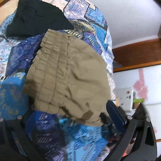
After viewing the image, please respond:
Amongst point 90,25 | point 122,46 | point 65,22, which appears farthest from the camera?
point 122,46

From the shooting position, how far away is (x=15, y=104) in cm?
7.9

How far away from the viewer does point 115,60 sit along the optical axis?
6.737 feet

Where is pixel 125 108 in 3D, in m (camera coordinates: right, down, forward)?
(0.634, 0.384, 0.877)

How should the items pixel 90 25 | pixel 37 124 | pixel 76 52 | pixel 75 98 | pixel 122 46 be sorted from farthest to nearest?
pixel 122 46 > pixel 90 25 > pixel 76 52 > pixel 75 98 > pixel 37 124

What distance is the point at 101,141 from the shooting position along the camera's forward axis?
145 millimetres

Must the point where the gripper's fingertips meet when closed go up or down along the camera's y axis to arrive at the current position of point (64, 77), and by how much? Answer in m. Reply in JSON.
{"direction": "up", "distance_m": 0.037}

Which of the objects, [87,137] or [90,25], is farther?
[90,25]

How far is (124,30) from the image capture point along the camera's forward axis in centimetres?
136.6

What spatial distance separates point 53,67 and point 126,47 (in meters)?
2.446

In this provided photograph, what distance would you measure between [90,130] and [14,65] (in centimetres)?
22.3

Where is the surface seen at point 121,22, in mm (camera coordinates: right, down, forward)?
(938, -1280, 1125)

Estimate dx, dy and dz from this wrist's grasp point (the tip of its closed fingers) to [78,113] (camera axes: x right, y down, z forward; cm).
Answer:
(0.7, 2.1, -1.2)

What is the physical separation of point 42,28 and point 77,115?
0.938 feet

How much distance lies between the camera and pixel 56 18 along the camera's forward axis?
0.791ft

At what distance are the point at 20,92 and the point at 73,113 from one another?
0.090m

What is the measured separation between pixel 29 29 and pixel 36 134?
0.272m

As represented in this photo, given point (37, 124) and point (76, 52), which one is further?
point (76, 52)

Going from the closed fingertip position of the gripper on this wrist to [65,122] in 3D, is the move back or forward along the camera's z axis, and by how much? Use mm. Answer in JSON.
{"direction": "back", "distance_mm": 22}

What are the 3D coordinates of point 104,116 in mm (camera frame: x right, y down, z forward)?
(61, 90, 169)

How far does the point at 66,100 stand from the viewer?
0.111 metres

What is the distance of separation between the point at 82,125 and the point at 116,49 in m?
2.496

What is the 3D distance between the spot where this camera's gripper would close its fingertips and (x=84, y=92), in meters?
0.022

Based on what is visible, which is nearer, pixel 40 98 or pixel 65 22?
pixel 40 98

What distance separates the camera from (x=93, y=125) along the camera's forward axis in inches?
5.66

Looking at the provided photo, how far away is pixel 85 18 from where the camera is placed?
0.429m

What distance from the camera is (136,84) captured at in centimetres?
113.8
